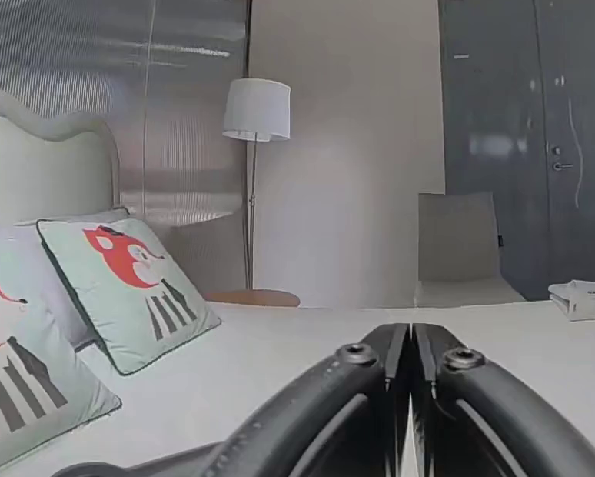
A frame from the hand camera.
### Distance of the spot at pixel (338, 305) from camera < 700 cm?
Yes

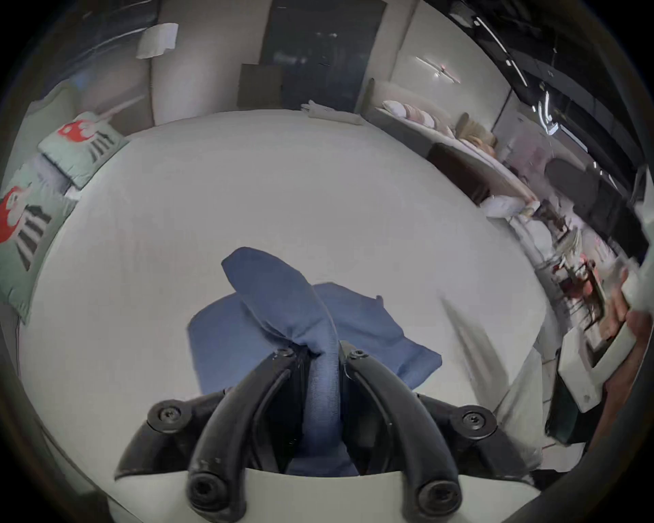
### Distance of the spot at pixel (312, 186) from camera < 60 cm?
Yes

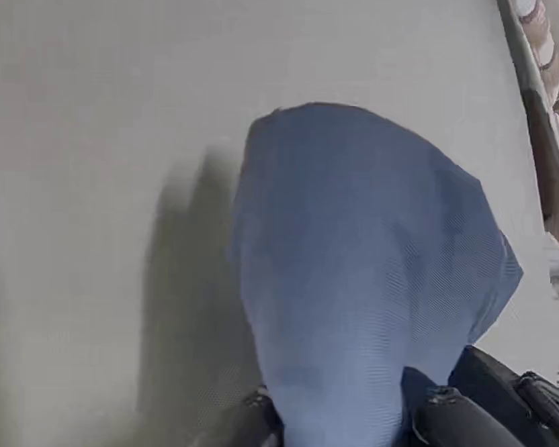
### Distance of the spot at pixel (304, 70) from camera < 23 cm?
Yes

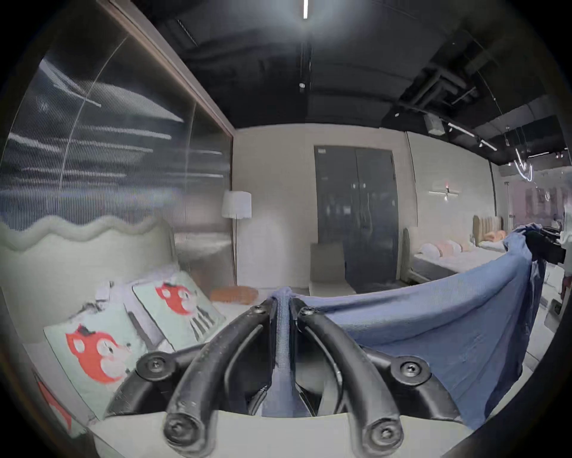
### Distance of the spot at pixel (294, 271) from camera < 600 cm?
Yes

